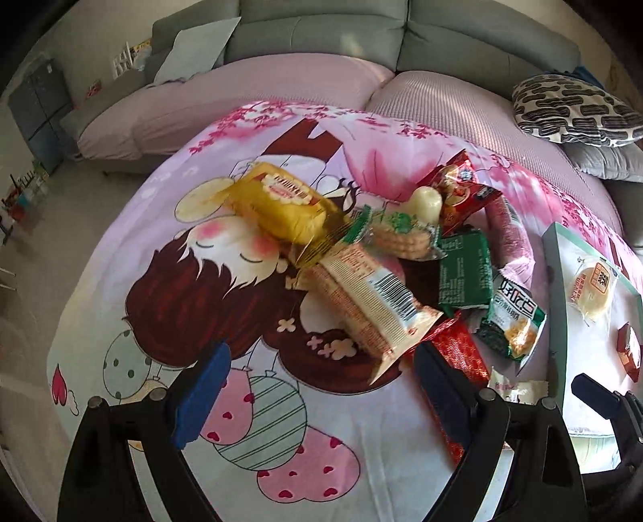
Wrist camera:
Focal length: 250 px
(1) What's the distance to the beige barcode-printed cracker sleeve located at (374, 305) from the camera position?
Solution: About 14.4 cm
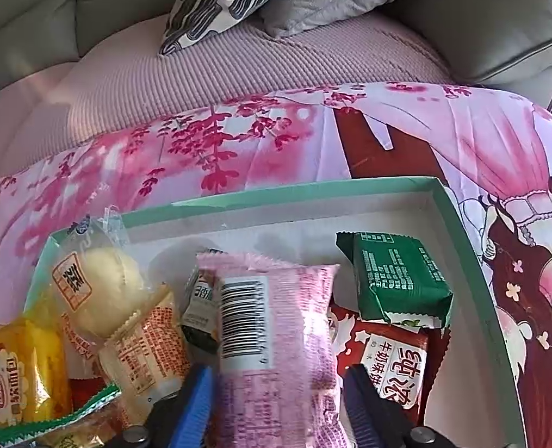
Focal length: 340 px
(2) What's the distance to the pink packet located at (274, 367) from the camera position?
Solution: About 9.7 cm
